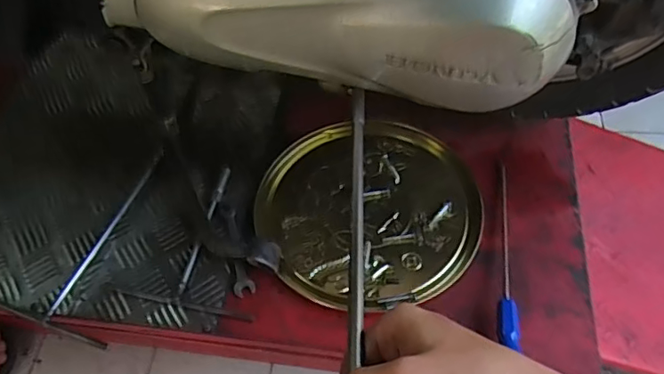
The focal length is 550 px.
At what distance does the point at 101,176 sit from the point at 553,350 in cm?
57.4

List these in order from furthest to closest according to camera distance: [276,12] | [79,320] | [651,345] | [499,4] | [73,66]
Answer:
[73,66] → [651,345] → [79,320] → [276,12] → [499,4]

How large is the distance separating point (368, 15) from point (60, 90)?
1.967 feet

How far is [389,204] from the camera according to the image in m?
0.659

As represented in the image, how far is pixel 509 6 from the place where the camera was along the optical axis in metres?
0.387

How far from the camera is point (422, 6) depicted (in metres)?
0.394

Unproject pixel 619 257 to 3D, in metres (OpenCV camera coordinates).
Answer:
(0.424, 0.105, 0.810)

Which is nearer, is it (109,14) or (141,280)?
(109,14)

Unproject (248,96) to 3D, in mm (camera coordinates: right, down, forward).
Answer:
(-121, -131, 794)

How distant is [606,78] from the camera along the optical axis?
598 mm

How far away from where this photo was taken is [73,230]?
2.187ft

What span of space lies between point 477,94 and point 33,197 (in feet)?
1.887

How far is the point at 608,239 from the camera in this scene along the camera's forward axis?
0.830 meters

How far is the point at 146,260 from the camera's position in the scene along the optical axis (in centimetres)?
63.9

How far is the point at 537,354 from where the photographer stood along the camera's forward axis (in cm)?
54.0

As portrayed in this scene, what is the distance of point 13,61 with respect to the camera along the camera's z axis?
1.684 ft

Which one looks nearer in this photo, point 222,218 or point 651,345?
point 222,218

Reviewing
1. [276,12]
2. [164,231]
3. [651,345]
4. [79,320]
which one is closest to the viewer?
[276,12]

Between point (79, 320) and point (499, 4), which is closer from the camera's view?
point (499, 4)

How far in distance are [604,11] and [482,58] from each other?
0.143m

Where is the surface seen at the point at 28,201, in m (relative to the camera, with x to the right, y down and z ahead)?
(-0.389, 0.019, 0.703)

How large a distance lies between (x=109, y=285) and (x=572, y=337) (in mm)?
501

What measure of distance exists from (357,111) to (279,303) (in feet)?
0.792
